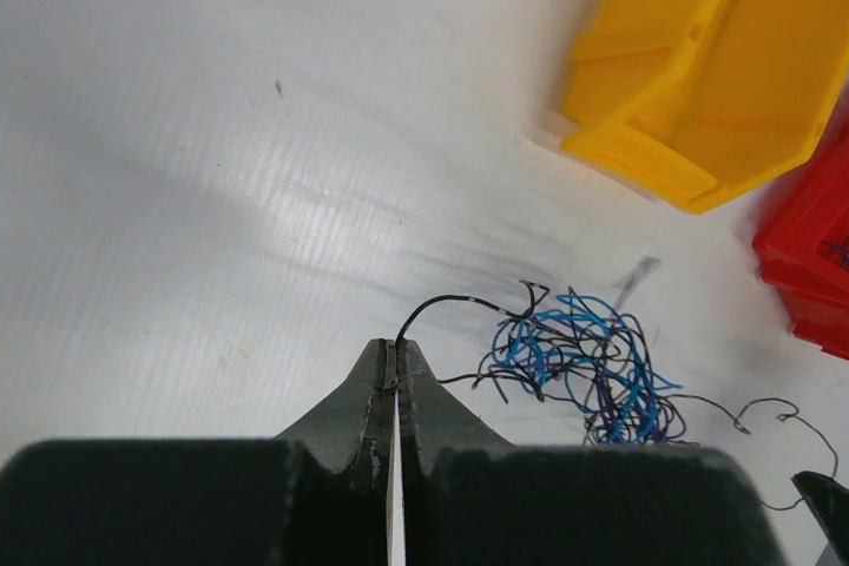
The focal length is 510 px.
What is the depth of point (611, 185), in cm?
31.9
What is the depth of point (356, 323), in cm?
27.6
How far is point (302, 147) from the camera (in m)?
0.239
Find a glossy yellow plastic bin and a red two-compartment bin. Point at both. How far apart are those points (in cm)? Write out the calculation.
Glossy yellow plastic bin: at (706, 81), depth ≈ 32.1 cm
Red two-compartment bin: at (835, 309), depth ≈ 37.7 cm
Offset in the image plane ≈ 19.6 cm
Depth offset = 37.7 - 32.1 = 5.6 cm
Distance = sqrt(offset in the image plane^2 + depth offset^2) = sqrt(19.6^2 + 5.6^2) = 20.4 cm
